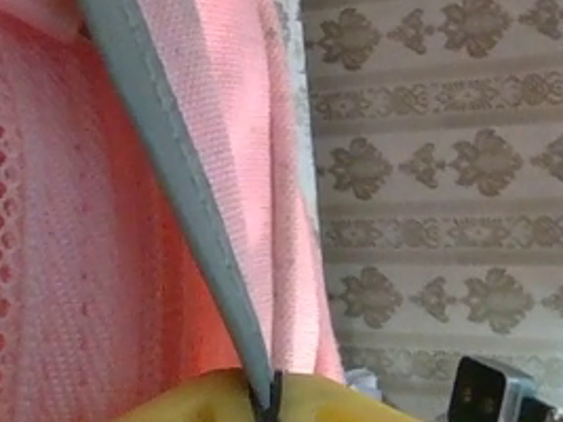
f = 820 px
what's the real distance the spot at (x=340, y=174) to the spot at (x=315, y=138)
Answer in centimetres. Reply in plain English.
Best guess: 4.8 cm.

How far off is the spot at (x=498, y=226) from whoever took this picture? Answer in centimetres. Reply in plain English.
The depth is 84.8 cm.

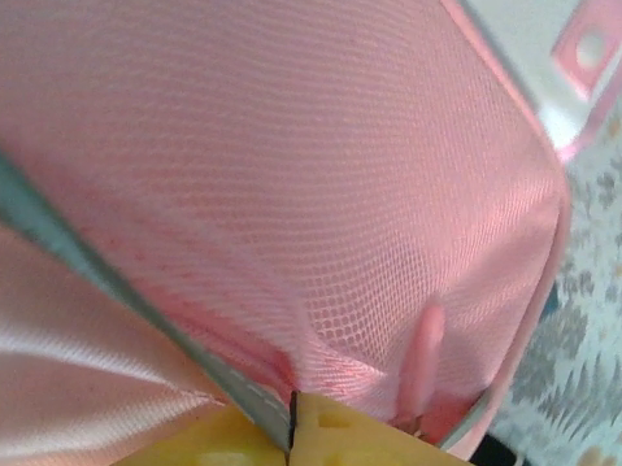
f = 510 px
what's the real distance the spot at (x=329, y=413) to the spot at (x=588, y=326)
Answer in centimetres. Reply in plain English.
Best guess: 48.9 cm.

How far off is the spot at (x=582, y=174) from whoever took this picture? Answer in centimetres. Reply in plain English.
The depth is 42.8 cm.

